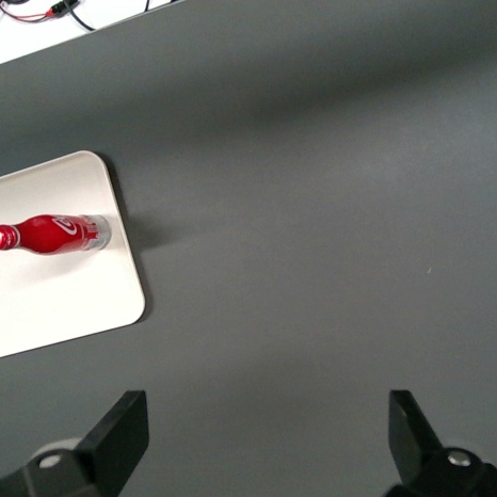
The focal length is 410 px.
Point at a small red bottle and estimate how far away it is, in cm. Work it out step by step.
Position in the image: (48, 235)
Opposite edges: (47, 214), (47, 255)
Apparent size = 255 - 214 = 41 px
True size ~ 4.9 cm
Depth = focal length * true size / apparent size = 410 * 4.9 / 41 = 49.0 cm
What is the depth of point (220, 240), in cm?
59.7
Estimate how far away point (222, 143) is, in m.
0.58
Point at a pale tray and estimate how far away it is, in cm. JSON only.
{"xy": [39, 299], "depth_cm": 63.4}
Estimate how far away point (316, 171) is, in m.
0.57
